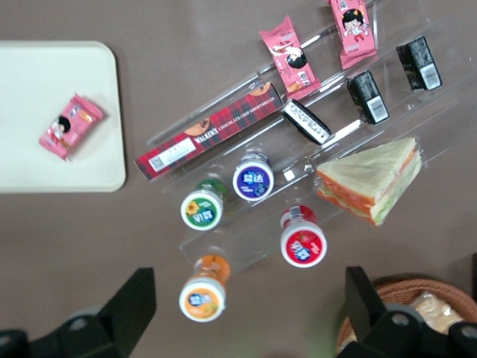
How far apart sideways are the gripper tips and the sandwich, and in what direction? Right by 11.3 centimeters
Quick check: fingertips to the sandwich, along the approach axis, how far? 21.9 centimeters
